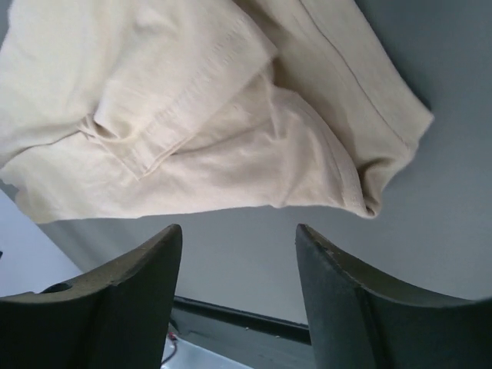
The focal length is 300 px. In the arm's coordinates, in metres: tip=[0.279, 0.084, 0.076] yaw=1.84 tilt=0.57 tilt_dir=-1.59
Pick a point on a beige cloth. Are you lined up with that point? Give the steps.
Beige cloth: at (144, 107)
Going straight down, the gripper lands at: (277, 180)
Error right in the image ≈ -0.111 m
Error up in the image ≈ 0.014 m
Image right, in the arm's axes = (cos(yaw), sin(yaw)) = (cos(1.84), sin(1.84)) = (-0.266, 0.964)
Image up, in the arm's axes = (-sin(yaw), cos(yaw)) = (-0.964, -0.266)
Move = error right · image right + error up · image up = -0.111 · (-0.266, 0.964) + 0.014 · (-0.964, -0.266) = (0.016, -0.111) m
New position = tip + move = (0.279, 0.084) + (0.016, -0.111) = (0.295, -0.027) m
Length of the move = √(0.016² + (-0.111)²) = 0.112 m
Lined up (within 0.02 m)? 0.112 ≥ 0.02, so no
